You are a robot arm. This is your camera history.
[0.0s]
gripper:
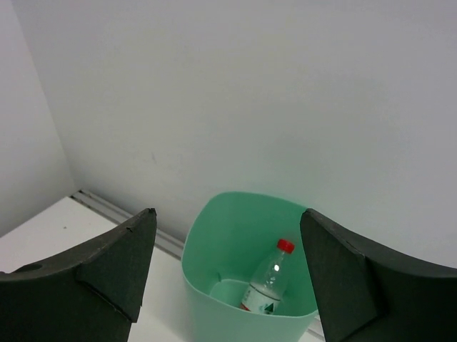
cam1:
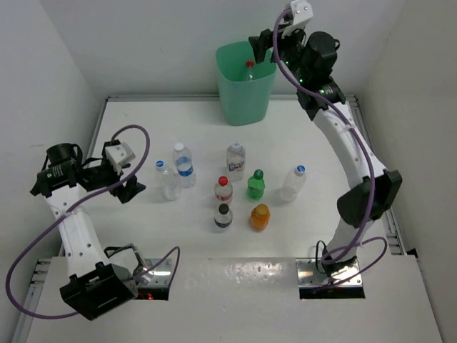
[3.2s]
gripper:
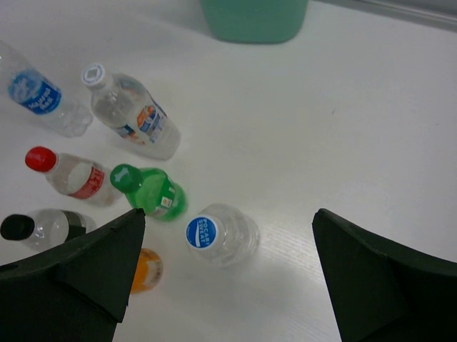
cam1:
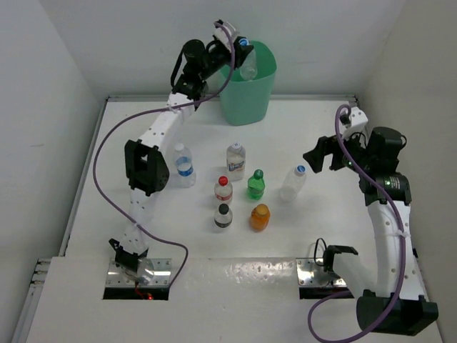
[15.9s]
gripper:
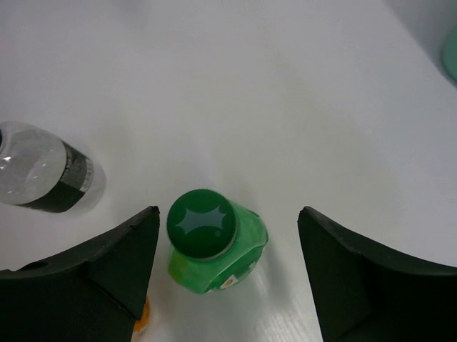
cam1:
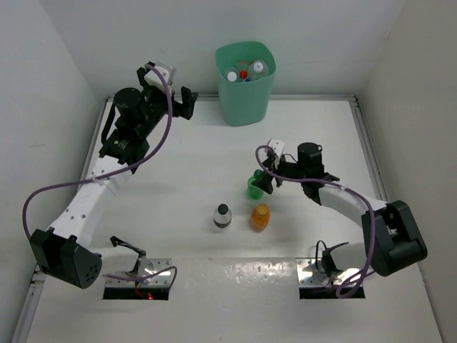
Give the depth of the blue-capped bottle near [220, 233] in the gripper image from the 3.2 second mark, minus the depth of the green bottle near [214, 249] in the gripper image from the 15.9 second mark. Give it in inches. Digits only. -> 4.5
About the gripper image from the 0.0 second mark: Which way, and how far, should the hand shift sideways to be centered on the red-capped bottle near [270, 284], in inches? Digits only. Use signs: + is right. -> 2.7
